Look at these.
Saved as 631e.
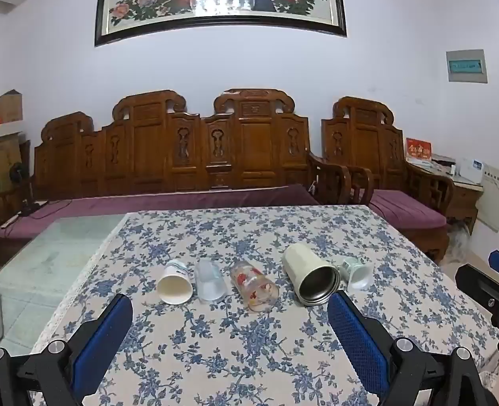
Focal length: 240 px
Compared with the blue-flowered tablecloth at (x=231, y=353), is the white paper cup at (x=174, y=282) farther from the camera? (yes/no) yes
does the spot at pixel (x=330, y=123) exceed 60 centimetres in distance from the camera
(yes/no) yes
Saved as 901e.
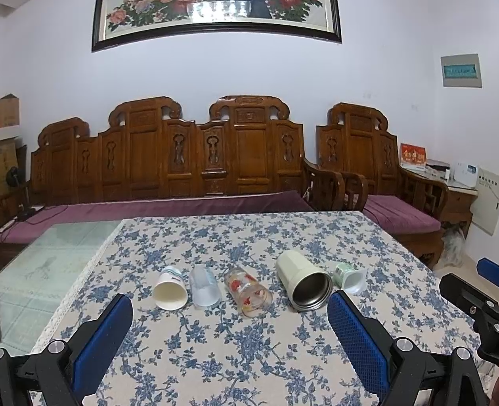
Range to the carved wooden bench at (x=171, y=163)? Around 151.5 centimetres.
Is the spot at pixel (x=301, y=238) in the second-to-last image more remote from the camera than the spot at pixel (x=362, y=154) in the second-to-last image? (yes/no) no
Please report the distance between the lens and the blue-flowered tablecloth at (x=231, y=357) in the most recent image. I'd estimate 33.8 centimetres.
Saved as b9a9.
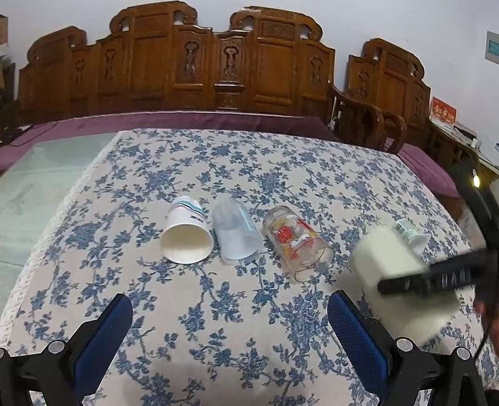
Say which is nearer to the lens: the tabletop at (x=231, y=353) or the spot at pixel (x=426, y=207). The tabletop at (x=231, y=353).
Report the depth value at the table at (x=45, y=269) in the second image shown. Maybe 52.3 centimetres.
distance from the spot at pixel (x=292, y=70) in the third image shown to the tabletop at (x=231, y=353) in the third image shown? Approximately 138.6 centimetres.
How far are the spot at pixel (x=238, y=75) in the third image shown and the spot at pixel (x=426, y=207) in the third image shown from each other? They're about 112.1 centimetres apart.
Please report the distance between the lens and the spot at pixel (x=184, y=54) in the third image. 114.5 centimetres, roughly.
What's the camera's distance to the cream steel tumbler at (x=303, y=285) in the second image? 46.7 centimetres from the camera.
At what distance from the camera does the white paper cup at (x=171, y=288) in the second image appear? Estimated at 43.6 centimetres.
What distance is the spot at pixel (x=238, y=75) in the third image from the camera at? That's 122.6 centimetres.
